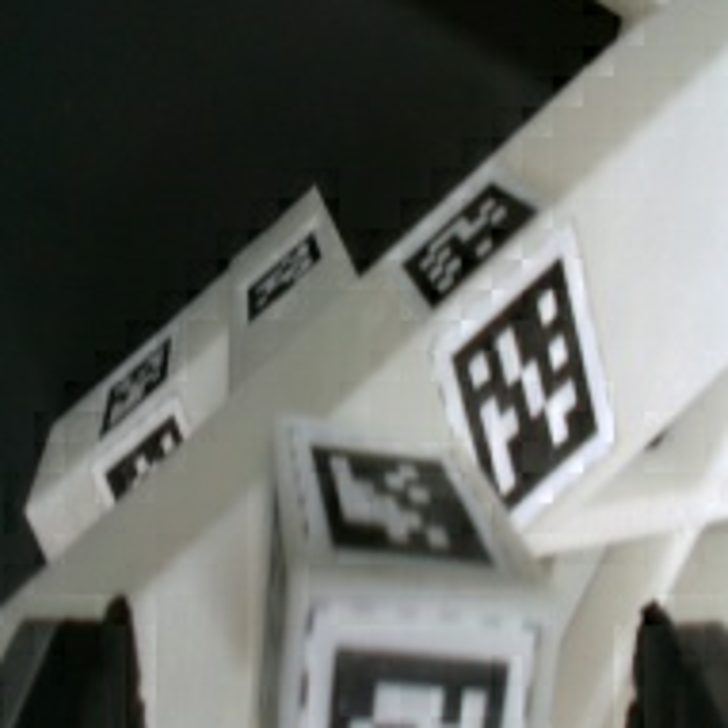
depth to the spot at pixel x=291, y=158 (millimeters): 183
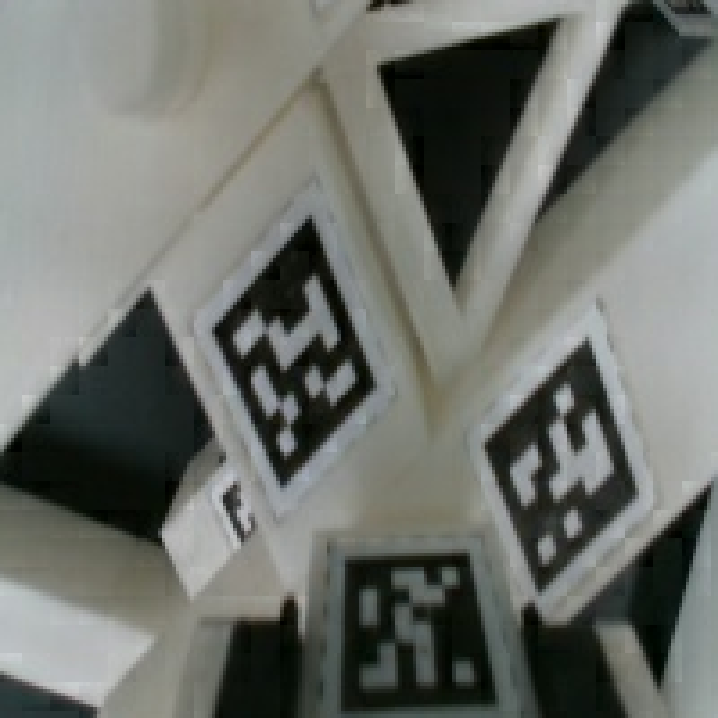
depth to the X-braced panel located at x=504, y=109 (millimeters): 183
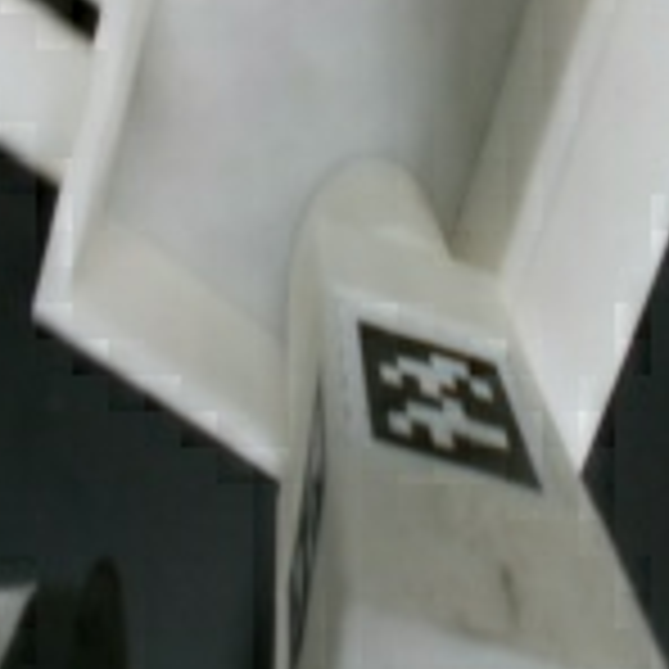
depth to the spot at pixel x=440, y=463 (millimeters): 77
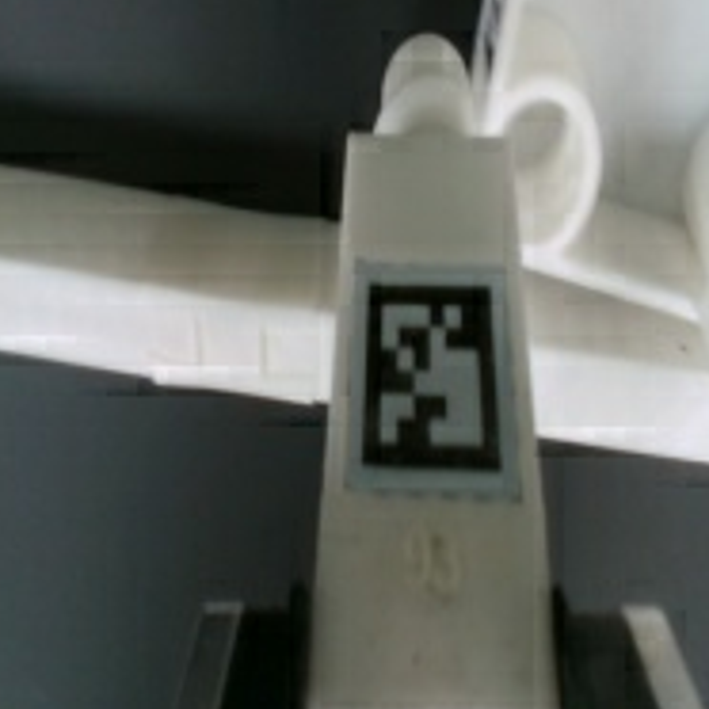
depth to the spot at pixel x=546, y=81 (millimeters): 153
